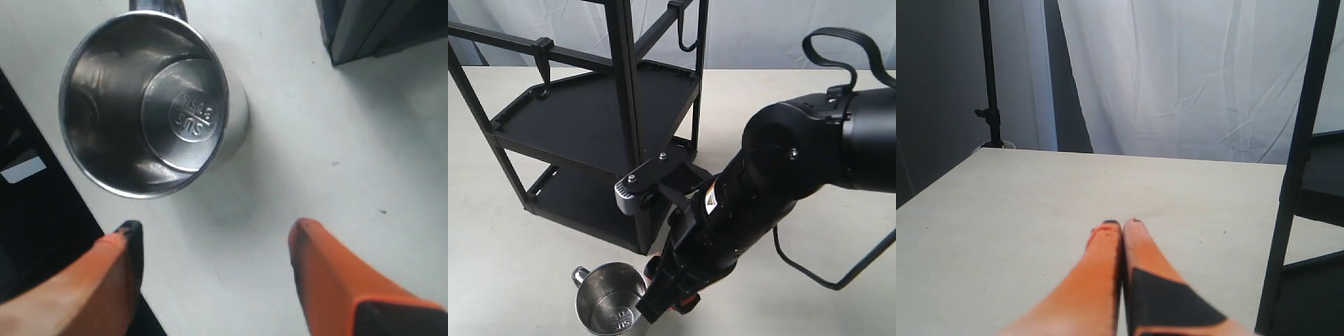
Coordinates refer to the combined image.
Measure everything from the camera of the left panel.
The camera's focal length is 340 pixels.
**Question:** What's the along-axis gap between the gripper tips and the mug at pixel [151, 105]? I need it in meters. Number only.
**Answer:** 0.110

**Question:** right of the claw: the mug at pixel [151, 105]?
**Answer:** No

